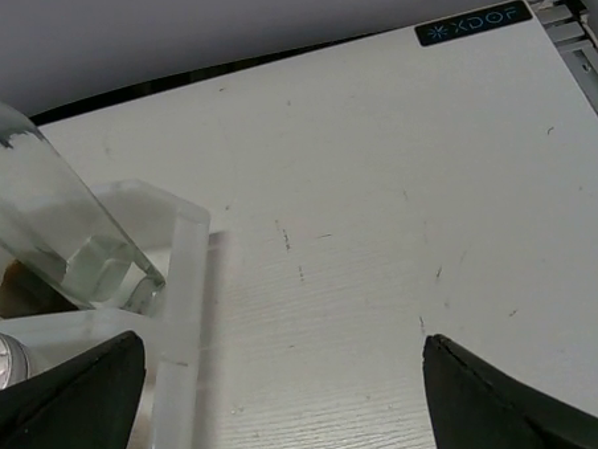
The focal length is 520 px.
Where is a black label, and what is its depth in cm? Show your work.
Location: (513, 12)
Opposite edges: (418, 37), (528, 8)
Apparent size = √((528 − 418)² + (37 − 8)²) = 114 px
True size ≈ 11.2 cm
Distance from the camera = focal length × true size / apparent size = 520 × 11.2 / 114 = 51.1 cm
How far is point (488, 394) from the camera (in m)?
0.10
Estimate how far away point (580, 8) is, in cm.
52.6
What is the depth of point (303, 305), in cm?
40.4
